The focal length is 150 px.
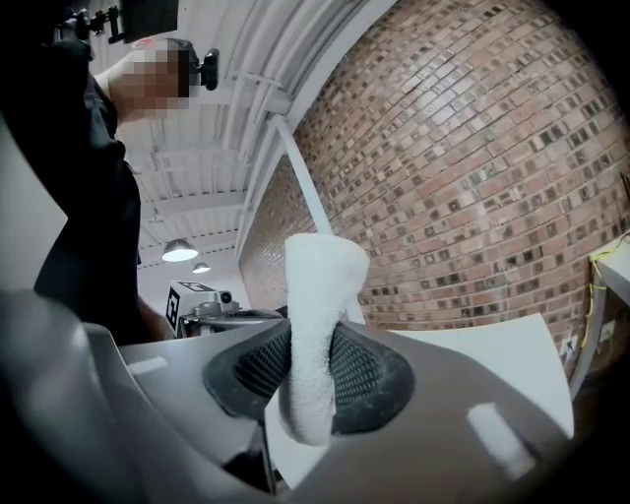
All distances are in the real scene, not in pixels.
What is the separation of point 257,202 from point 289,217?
1.052 meters

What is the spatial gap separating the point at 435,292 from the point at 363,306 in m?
0.507

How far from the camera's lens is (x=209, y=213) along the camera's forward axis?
2.467 meters

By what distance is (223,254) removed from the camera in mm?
3714

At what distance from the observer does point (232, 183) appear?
2.262 meters

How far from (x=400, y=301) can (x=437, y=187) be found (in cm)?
66.4

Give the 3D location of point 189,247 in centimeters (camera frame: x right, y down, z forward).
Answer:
(-135.7, 2.4, 131.2)

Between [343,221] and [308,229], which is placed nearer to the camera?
[343,221]

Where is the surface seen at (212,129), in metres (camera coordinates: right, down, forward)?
(-1.276, -1.435, 1.319)

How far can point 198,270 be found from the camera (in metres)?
2.557

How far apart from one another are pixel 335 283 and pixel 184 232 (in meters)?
3.831

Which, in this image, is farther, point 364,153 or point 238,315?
point 364,153

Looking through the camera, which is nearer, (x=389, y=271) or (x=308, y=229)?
(x=389, y=271)

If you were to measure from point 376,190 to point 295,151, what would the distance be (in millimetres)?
823

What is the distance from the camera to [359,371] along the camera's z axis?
0.065m

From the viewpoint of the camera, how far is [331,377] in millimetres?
87

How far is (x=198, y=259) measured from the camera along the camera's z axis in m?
3.296

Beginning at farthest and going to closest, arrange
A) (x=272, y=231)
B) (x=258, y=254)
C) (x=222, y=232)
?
(x=222, y=232) → (x=258, y=254) → (x=272, y=231)

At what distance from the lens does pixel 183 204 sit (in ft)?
6.374

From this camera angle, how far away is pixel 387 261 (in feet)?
2.754

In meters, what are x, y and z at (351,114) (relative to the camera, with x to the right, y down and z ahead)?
(0.258, -0.925, 0.827)

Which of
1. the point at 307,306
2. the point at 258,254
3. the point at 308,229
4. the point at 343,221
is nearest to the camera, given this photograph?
the point at 307,306

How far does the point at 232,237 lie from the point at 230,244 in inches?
13.68
